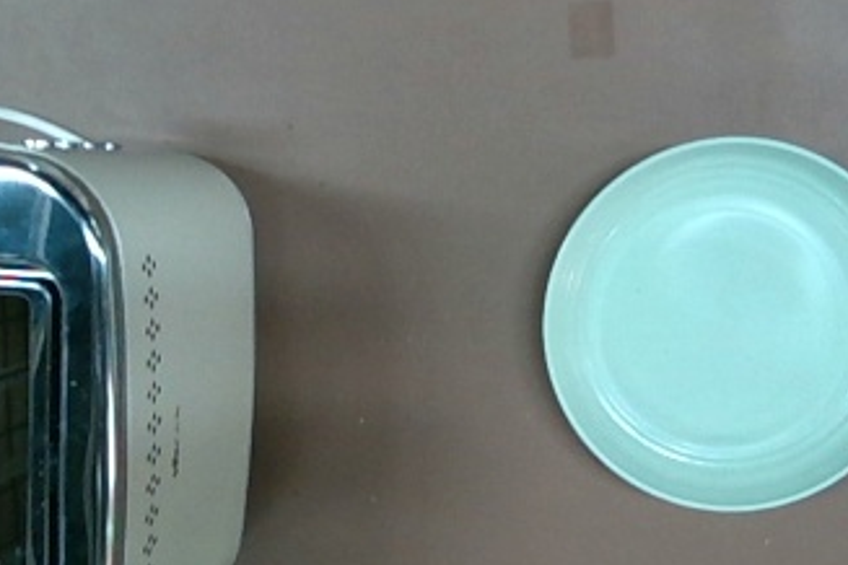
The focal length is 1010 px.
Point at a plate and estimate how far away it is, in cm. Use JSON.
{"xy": [737, 296], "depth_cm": 54.0}
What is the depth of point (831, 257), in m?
0.533
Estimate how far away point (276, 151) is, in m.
0.551
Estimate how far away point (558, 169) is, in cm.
54.6
